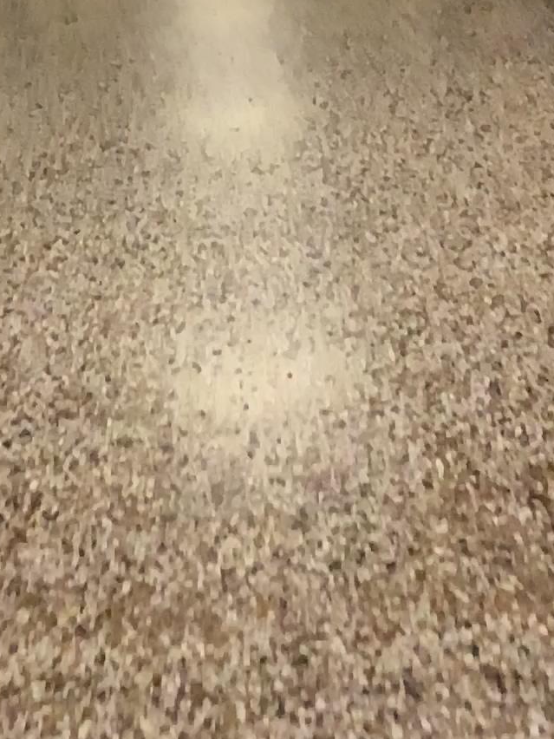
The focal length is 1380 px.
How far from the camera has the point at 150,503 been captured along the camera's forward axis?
2.52 meters

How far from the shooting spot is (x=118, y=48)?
4.87 metres

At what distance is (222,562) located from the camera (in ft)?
7.73

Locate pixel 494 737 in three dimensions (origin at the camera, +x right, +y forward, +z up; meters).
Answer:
(0.30, 1.98, -0.50)

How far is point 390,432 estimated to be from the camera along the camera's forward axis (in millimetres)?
2677

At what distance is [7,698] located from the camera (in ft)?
6.85

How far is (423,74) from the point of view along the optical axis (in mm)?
4471

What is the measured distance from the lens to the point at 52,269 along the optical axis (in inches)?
133

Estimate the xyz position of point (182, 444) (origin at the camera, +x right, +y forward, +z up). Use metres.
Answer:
(-0.18, 2.69, -0.14)

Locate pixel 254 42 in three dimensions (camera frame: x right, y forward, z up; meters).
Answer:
(-0.08, 4.85, 1.17)

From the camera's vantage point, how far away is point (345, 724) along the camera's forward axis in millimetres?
2013

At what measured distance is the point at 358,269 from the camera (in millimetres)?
3283
